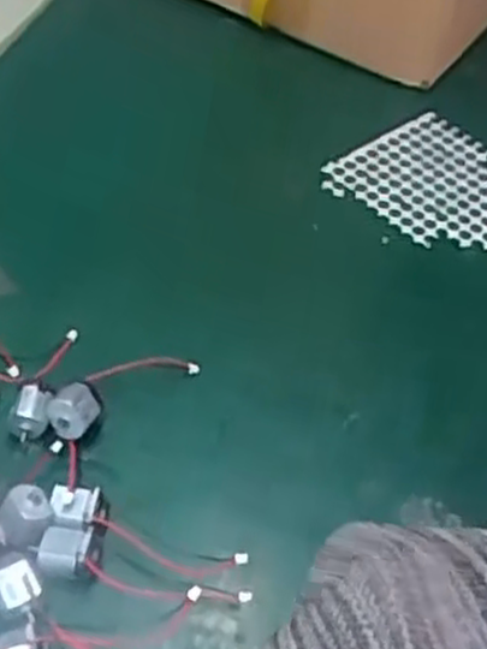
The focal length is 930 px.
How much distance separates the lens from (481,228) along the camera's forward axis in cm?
51.8

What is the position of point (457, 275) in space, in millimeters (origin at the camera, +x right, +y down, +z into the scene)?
(111, -24, 497)

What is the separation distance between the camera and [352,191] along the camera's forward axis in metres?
0.531

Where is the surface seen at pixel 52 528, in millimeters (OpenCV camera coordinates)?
(-75, 80, 359)

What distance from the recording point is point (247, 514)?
0.392 m

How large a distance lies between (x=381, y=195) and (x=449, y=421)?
15.2cm

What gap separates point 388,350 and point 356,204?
10.7cm

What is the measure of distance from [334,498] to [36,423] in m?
0.133

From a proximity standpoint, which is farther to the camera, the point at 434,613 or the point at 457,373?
the point at 457,373

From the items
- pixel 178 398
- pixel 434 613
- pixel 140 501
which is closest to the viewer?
pixel 434 613

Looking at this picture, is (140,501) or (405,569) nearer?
(405,569)

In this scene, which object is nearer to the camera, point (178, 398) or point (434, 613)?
point (434, 613)

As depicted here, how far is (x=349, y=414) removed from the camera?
0.429 m

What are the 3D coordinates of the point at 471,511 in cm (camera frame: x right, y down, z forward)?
(9.8, 8.1, 39.9)

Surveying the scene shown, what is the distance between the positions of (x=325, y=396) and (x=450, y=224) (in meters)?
0.142

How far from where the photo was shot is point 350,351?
449mm

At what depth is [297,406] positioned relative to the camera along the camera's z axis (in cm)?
43.3

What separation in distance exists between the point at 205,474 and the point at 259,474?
0.024m

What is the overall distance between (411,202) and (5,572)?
30.4 cm

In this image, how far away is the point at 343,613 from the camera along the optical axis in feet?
0.741

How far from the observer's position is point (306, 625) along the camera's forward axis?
230 mm

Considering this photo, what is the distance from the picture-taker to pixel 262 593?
1.215 ft

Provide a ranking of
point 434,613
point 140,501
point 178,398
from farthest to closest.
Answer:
point 178,398
point 140,501
point 434,613
